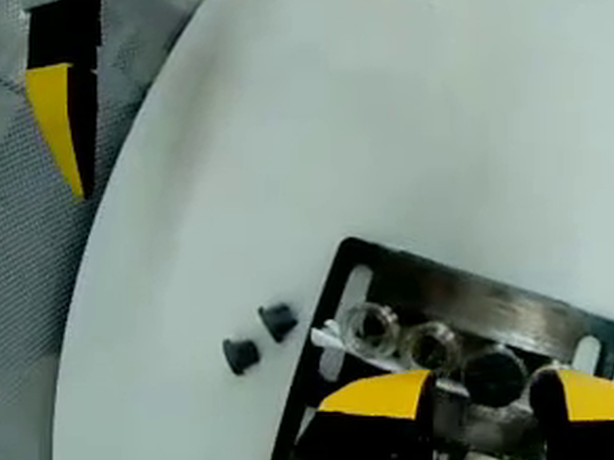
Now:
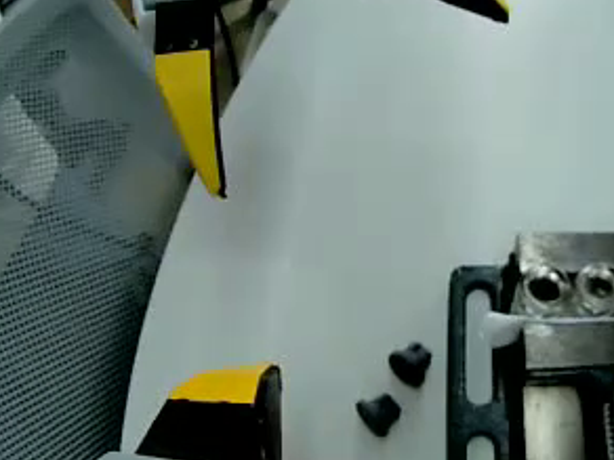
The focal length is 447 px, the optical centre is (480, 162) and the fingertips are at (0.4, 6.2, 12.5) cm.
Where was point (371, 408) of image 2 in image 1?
[233, 349]
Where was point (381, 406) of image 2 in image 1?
[240, 351]
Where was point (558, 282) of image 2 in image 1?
[388, 327]
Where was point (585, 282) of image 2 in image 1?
[418, 338]
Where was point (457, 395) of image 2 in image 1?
[306, 364]
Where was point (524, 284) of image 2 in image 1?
[357, 316]
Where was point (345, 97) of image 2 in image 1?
[316, 4]
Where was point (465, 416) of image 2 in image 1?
[313, 385]
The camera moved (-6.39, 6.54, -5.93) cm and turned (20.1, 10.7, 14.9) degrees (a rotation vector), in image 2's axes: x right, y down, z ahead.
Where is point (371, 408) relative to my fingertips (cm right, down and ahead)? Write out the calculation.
Same point in image 1: (233, 349)
Lens distortion: too large to triangulate
Estimated depth ≈ 16.5 cm
Right of the camera ≈ -4.6 cm
Down from the camera ≈ 10.4 cm
Offset = (right, down, depth) − fingertips = (-4.6, 10.4, 16.5) − (0.4, 6.2, 12.5) = (-5.0, 4.2, 4.0) cm
Is that point where the fingertips would close? no
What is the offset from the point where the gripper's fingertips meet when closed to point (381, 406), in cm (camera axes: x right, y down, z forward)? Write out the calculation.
Same point in image 1: (240, 351)
Lens distortion: too large to triangulate
Estimated depth ≈ 16.6 cm
Right of the camera ≈ -4.2 cm
Down from the camera ≈ 10.4 cm
Offset = (right, down, depth) − fingertips = (-4.2, 10.4, 16.6) − (0.4, 6.2, 12.5) = (-4.6, 4.2, 4.1) cm
Is that point where the fingertips would close? no
